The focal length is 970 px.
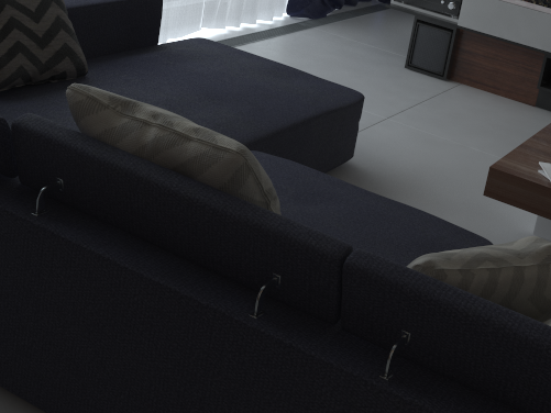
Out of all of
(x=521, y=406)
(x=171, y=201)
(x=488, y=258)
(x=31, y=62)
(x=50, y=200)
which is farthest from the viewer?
(x=31, y=62)

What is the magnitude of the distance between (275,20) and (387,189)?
237 centimetres

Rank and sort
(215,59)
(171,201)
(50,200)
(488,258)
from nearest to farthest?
(488,258) < (171,201) < (50,200) < (215,59)

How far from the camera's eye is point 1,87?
3.00 metres

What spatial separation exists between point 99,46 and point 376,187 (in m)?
1.14

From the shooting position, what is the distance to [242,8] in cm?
535

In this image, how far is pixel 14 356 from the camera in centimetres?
222

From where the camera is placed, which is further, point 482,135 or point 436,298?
point 482,135

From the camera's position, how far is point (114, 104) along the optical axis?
2.09 m

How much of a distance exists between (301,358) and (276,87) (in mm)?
1871

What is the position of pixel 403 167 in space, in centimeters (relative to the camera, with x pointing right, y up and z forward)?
(51, 15, 387)

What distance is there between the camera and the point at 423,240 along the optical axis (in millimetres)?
2563

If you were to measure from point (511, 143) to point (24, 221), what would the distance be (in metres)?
2.76

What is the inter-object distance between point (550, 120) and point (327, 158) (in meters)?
1.70

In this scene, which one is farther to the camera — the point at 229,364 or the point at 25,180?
the point at 25,180

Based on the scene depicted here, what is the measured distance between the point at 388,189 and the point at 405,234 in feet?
3.56

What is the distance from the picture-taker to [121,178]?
2.01 meters

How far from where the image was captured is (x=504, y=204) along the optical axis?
3.68 metres

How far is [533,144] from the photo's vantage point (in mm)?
3313

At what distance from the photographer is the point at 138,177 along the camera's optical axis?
198cm

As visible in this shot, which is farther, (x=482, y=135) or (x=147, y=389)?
(x=482, y=135)

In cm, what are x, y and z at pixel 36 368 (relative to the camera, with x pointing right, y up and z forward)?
(-49, -33, 219)

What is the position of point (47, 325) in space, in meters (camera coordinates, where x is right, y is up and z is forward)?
(-0.46, -0.24, 2.13)
